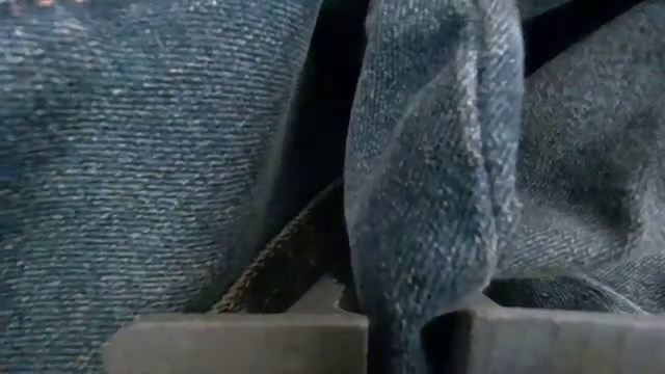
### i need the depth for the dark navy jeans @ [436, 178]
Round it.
6 cm

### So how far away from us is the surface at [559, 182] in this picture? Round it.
13 cm

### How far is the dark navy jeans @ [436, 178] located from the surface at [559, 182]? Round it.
9 cm

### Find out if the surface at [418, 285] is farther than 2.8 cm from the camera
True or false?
True

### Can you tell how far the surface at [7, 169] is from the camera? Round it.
8 cm

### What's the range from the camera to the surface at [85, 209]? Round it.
8 cm

